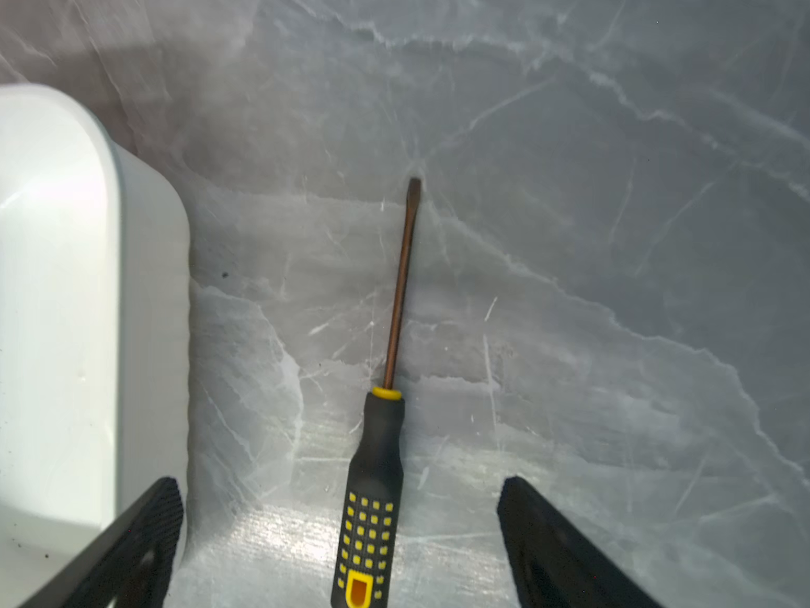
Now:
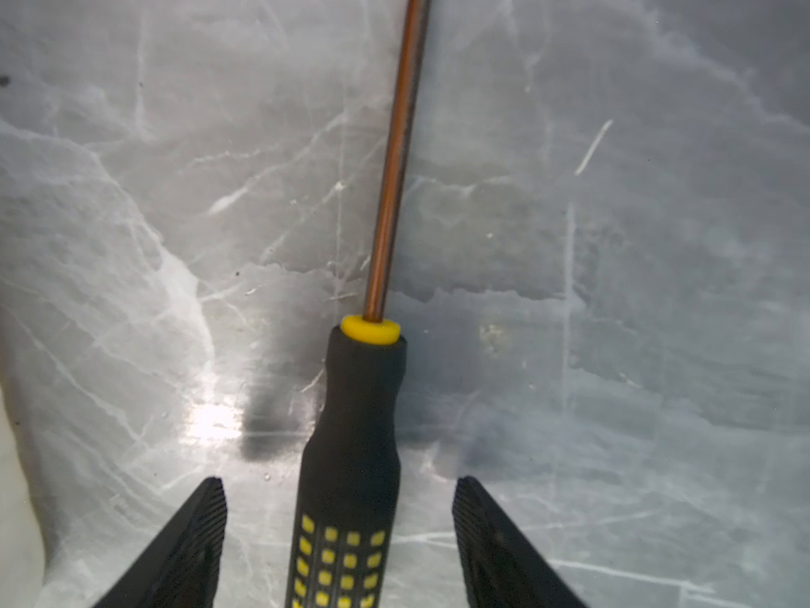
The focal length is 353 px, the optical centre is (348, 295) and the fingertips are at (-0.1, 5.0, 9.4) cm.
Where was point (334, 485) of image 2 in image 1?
[368, 473]
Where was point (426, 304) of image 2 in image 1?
[416, 383]
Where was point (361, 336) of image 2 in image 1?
[381, 395]
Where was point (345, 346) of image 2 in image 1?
[374, 400]
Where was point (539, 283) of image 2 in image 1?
[474, 373]
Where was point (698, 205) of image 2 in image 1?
[547, 336]
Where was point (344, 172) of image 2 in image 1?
[374, 317]
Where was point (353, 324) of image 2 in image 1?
[378, 389]
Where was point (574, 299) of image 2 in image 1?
[493, 382]
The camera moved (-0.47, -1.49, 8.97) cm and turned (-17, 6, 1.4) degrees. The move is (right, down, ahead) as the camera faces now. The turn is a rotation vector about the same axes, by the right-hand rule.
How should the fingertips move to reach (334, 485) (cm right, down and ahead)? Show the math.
In image 1: (368, 473)
Lens distortion: small
With the camera's turn undone = (368, 473) rotated by (17, -6, -1.4) degrees = (333, 356)
Disparity in y = 356 - 485 = -129 px
Pixels from centre = 356 - 295 = 61 px
Depth = (focal length * move down - pixels from centre * move ahead) / disparity = (353 * (-1.49) - 61 * 8.97) / (-129) = (-525.97 - 547.17) / (-129) = -1073.14 / (-129) = 8.3 cm
Right of the camera ≈ -0.3 cm
Down from the camera ≈ 4.2 cm
Offset = (right, down, depth) - fingertips = (-0.3, 4.2, 8.3) - (-0.1, 5.0, 9.4) = (-0.2, -0.8, -1.1) cm
If I closed now, would that point be between the fingertips? maybe
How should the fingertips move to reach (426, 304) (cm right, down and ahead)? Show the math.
In image 1: (416, 383)
Lens distortion: small
With the camera's turn undone = (416, 383) rotated by (17, -6, -1.4) degrees = (377, 275)
Disparity in x = 377 - 426 = -49 px
Pixels from centre = 377 - 348 = 29 px
Depth = (focal length * move right - pixels from centre * move ahead) / disparity = (353 * (-0.47) - 29 * 8.97) / (-49) = (-165.91 - 260.13) / (-49) = -426.04 / (-49) = 8.7 cm
Right of the camera = (x - centre x) * depth / focal length = (426 - 348) * 8.7 / 353 = 1.9 cm
Down from the camera = (y - centre y) * depth / focal length = (304 - 295) * 8.7 / 353 = 0.2 cm
Offset = (right, down, depth) - fingertips = (1.9, 0.2, 8.7) - (-0.1, 5.0, 9.4) = (2.0, -4.8, -0.7) cm
If I closed now, would that point be between the fingertips? no
